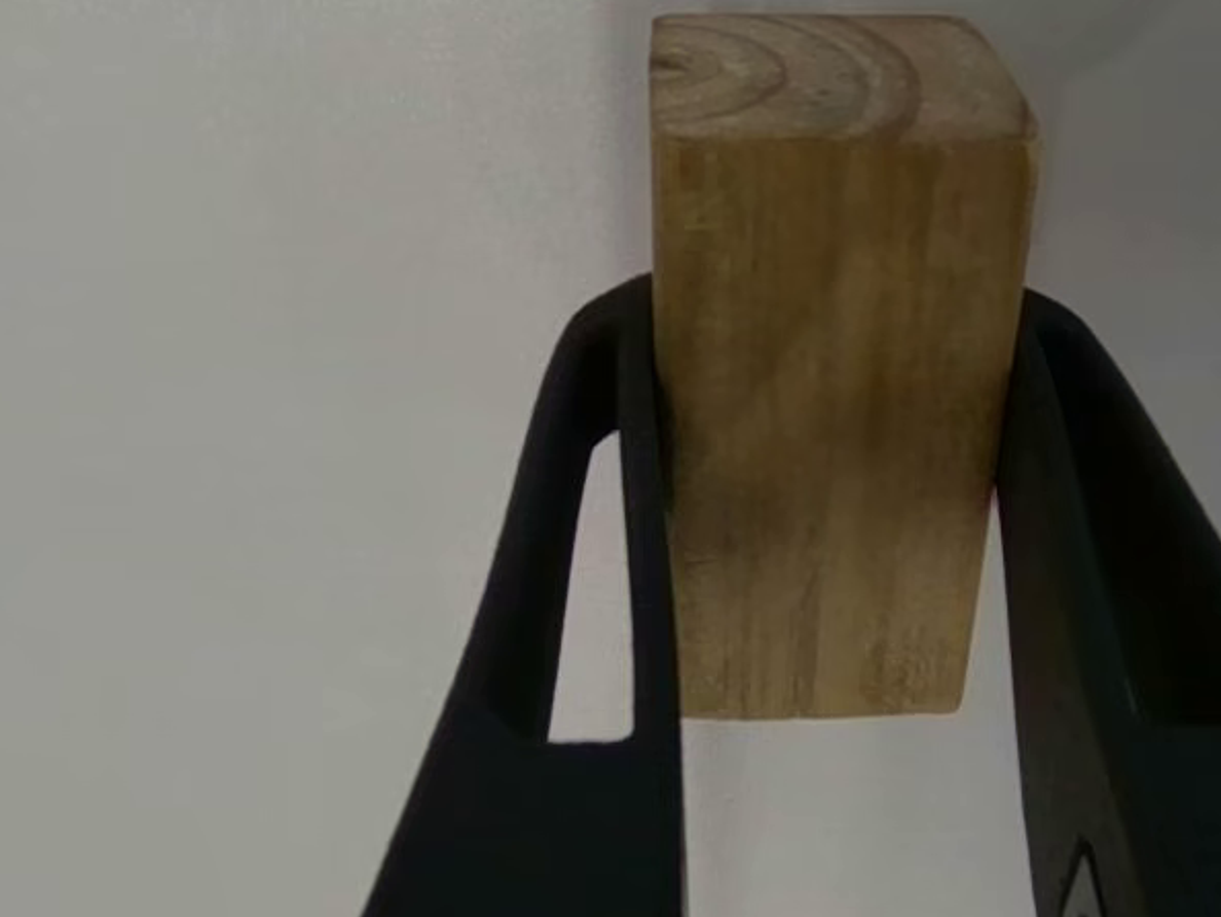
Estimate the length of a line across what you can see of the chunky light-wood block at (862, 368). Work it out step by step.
Actual size ≈ 2.8 cm
Edges: (656, 368), (1010, 368)
Size in pixels = 1010 - 656 = 354 px
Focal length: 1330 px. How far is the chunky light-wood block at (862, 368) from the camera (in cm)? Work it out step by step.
Distance = focal length * actual size / size in pixels = 1330 * 2.8 / 354 = 10.5 cm
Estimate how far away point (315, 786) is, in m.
0.212
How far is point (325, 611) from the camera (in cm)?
18.8
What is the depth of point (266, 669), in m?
0.198
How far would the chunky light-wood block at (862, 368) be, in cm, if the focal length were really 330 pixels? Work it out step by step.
Distance = focal length * actual size / size in pixels = 330 * 2.8 / 354 = 2.6 cm
